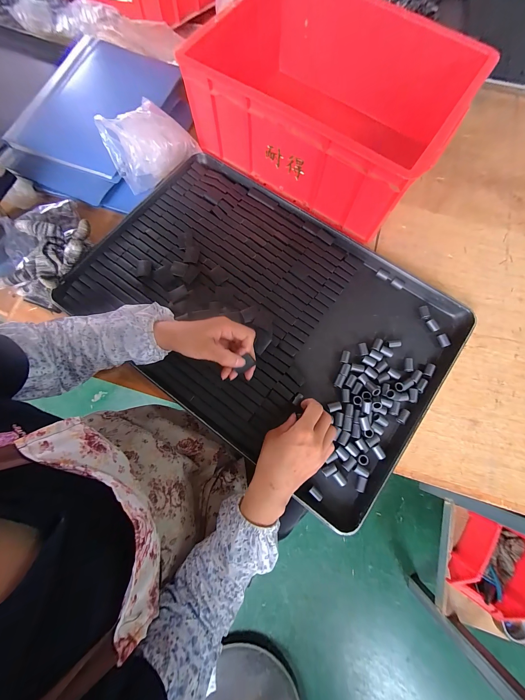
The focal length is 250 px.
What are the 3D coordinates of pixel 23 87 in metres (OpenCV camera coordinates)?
(-0.554, -0.610, 0.589)

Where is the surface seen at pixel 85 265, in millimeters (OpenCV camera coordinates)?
(-308, -148, 442)

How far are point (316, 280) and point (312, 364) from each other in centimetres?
14.7

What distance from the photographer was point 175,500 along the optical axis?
362 millimetres

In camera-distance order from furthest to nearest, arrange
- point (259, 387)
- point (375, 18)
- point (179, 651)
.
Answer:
point (375, 18), point (259, 387), point (179, 651)

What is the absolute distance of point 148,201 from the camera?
48.0 centimetres

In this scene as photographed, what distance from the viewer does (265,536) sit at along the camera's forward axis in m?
0.295

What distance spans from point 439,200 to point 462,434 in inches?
17.52

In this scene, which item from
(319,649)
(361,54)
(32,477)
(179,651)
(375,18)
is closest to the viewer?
(32,477)

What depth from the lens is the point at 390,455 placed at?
1.213 feet

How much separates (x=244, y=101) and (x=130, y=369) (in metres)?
0.446

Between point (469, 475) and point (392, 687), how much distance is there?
118.0 cm

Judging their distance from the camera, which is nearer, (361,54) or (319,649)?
(361,54)

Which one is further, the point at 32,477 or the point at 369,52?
the point at 369,52

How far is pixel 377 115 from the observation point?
54.7 centimetres

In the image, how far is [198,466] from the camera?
0.436 m

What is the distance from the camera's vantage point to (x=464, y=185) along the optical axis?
515 millimetres

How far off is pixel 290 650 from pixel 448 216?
1457 mm

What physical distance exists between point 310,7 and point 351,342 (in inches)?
24.13

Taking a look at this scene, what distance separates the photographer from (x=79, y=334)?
0.348 meters

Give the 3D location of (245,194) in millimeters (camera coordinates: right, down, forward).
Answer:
(-33, -299, 488)

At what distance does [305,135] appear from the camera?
37.6 cm

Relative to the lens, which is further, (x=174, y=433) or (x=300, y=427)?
(x=174, y=433)
